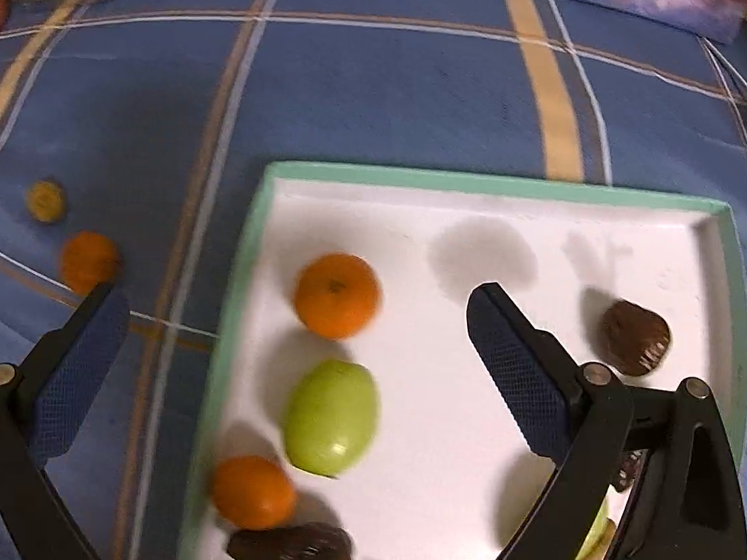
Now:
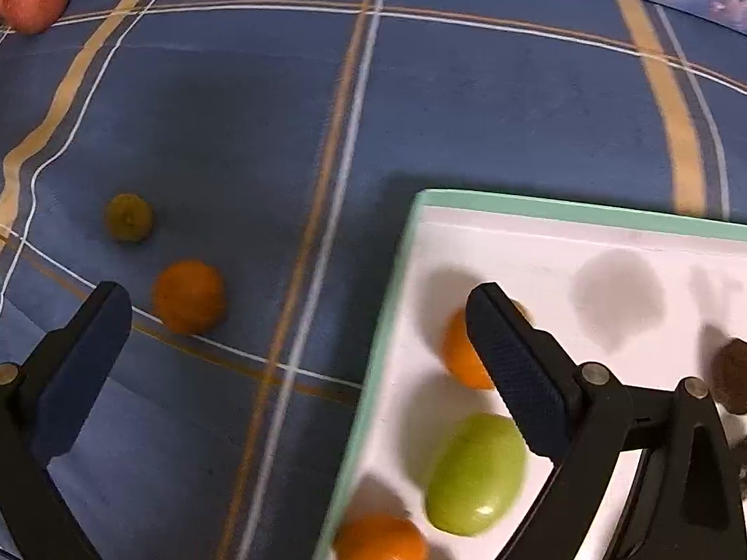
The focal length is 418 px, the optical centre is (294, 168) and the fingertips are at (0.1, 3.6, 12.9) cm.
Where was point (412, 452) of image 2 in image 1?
[273, 398]
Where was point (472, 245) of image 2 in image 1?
[328, 213]
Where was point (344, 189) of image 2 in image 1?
[222, 170]
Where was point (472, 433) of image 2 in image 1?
[315, 375]
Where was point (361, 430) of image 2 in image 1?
[222, 377]
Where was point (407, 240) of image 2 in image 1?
[259, 210]
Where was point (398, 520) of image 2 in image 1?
[266, 462]
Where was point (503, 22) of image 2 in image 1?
[381, 20]
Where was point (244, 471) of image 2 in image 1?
[137, 419]
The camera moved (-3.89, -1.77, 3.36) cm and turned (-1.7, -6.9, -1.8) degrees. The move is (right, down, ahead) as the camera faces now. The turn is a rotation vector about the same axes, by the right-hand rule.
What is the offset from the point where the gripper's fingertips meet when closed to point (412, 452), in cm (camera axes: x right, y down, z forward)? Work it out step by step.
In image 1: (273, 398)
Lens distortion: too large to triangulate
Estimated depth ≈ 14.2 cm
Right of the camera ≈ 5.0 cm
Down from the camera ≈ 12.1 cm
Offset = (right, down, depth) − fingertips = (5.0, 12.1, 14.2) − (0.1, 3.6, 12.9) = (4.9, 8.5, 1.3) cm
Is that point where the fingertips would close? no
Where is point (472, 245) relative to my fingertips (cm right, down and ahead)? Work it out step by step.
In image 1: (328, 213)
Lens distortion: too large to triangulate
Estimated depth ≈ 18.0 cm
Right of the camera ≈ 8.3 cm
Down from the camera ≈ 3.6 cm
Offset = (right, down, depth) − fingertips = (8.3, 3.6, 18.0) − (0.1, 3.6, 12.9) = (8.2, 0.0, 5.1) cm
Is that point where the fingertips would close? no
